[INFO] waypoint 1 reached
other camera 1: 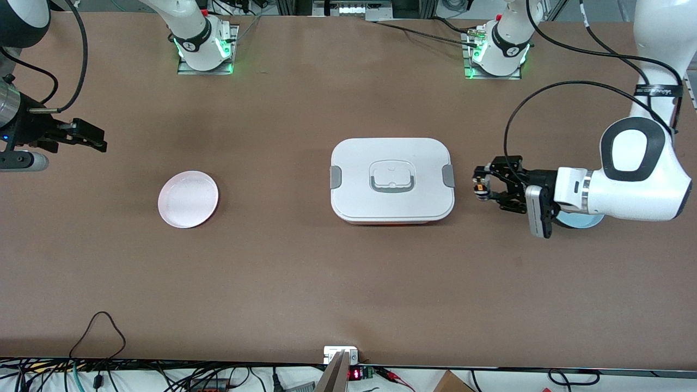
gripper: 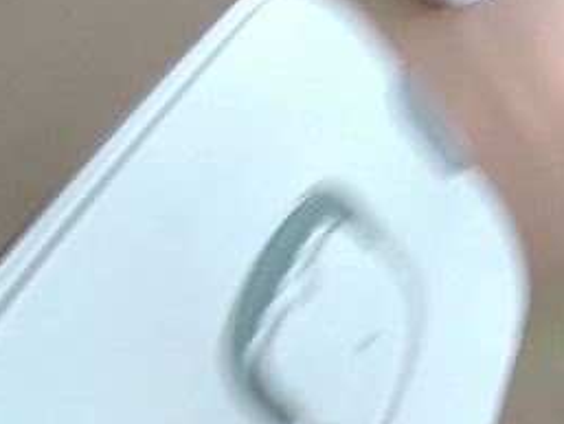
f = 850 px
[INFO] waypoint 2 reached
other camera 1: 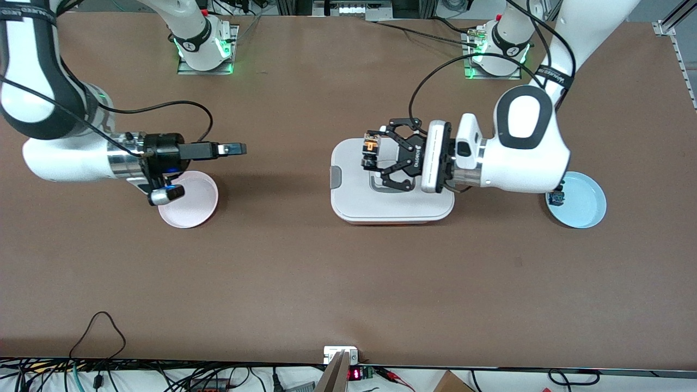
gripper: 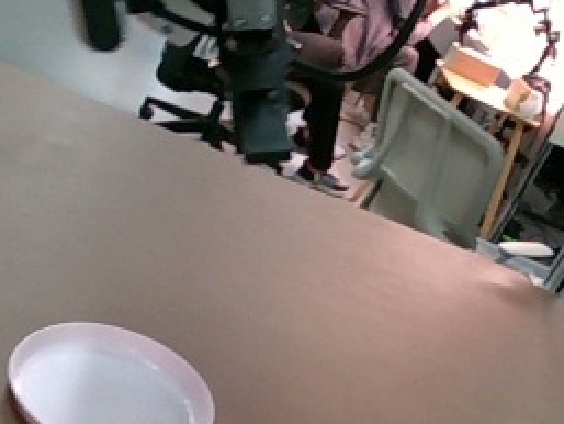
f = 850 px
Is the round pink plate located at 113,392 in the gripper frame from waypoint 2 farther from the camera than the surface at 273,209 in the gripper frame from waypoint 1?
yes

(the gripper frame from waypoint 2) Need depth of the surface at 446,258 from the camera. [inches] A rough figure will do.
58 inches

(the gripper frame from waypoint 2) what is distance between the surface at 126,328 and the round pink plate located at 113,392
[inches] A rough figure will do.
5 inches

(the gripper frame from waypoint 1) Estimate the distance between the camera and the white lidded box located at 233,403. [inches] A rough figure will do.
13 inches

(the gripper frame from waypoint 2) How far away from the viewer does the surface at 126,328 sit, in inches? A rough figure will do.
35 inches

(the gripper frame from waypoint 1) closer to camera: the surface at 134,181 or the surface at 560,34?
the surface at 134,181

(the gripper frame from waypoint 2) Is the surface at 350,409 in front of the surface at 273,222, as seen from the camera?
yes

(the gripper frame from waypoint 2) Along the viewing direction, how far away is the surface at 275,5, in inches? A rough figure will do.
16 inches

